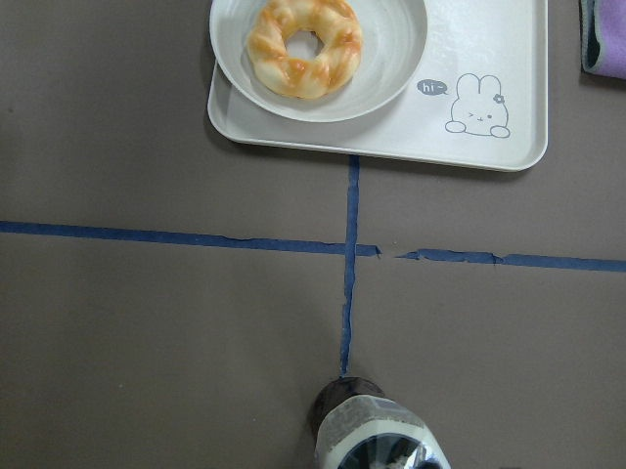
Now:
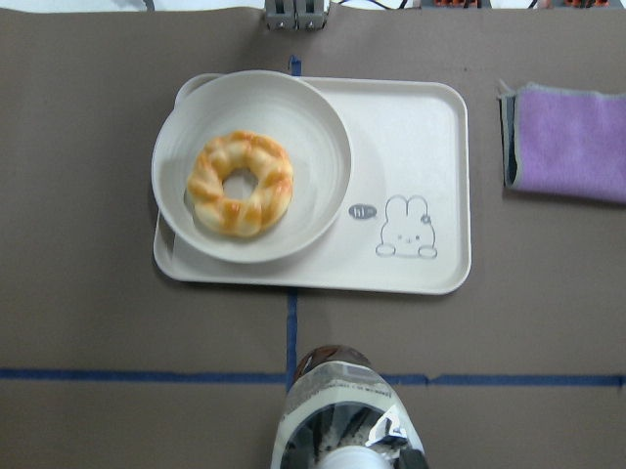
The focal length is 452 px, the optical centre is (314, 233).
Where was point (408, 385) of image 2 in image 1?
[475, 263]
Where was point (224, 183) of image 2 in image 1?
[286, 44]
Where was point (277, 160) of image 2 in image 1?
[347, 21]
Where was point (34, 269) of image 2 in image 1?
[76, 123]
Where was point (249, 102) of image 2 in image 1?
out of view
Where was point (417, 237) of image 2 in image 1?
[489, 116]
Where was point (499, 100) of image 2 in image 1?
out of view
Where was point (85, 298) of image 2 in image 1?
[131, 156]
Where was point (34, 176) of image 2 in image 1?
[79, 30]
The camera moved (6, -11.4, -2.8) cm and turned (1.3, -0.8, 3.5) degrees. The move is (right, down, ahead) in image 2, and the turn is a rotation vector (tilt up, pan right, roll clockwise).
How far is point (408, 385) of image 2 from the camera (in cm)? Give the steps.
Match in image 1: (475, 263)
Lens distortion: small
With the camera's turn undone = (475, 263) rotated by (-1.3, 0.8, -3.5) degrees = (484, 263)
Shift in y = 263 − 385 = -122 px
Pixels from centre = 263 − 233 = 30 px
Depth = (focal length × move down − pixels from centre × move ahead) ÷ shift = (452 × (-11.4) − 30 × (-2.8)) ÷ (-122) = (-5152.8 − (-84)) ÷ (-122) = -5068.8 ÷ (-122) = 41.5 cm
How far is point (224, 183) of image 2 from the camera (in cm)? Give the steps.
Match in image 1: (286, 44)
Lens distortion: small
With the camera's turn undone = (286, 44) rotated by (-1.3, 0.8, -3.5) degrees = (281, 58)
Shift in y = 58 − 183 = -125 px
Pixels from centre = 58 − 233 = -175 px
Depth = (focal length × move down − pixels from centre × move ahead) ÷ shift = (452 × (-11.4) − (-175) × (-2.8)) ÷ (-125) = (-5152.8 − 490) ÷ (-125) = -5642.8 ÷ (-125) = 45.1 cm
